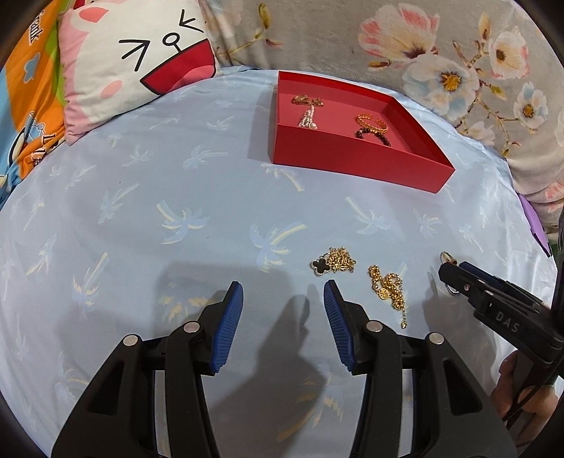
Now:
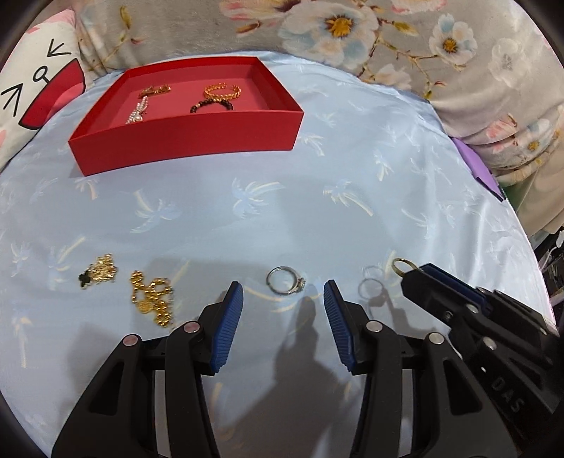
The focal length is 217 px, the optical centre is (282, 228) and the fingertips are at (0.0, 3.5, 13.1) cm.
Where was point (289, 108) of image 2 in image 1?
[441, 161]
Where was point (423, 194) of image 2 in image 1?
[505, 243]
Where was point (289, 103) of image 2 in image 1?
[439, 156]
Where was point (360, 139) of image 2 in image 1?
[469, 192]
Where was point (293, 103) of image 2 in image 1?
[443, 157]
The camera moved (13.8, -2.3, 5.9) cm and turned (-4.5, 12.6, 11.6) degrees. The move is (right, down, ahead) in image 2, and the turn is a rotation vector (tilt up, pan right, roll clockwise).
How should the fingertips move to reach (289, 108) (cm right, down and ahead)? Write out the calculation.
In image 1: (441, 161)
Lens distortion: too large to triangulate
Estimated depth: about 21.9 cm
Right of the camera: about 0.8 cm
Down from the camera: about -13.6 cm
From the fingertips = (right, down, depth) - fingertips = (0.8, -13.6, 21.9) - (0.0, 3.5, 13.1) = (0.8, -17.1, 8.8) cm
Between the fingers? no
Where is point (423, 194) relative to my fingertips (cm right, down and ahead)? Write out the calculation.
In image 1: (505, 243)
Lens distortion: too large to triangulate
Estimated depth: about 24.4 cm
Right of the camera: about 18.9 cm
Down from the camera: about -4.6 cm
From the fingertips = (right, down, depth) - fingertips = (18.9, -4.6, 24.4) - (0.0, 3.5, 13.1) = (18.9, -8.1, 11.3) cm
Between the fingers? no
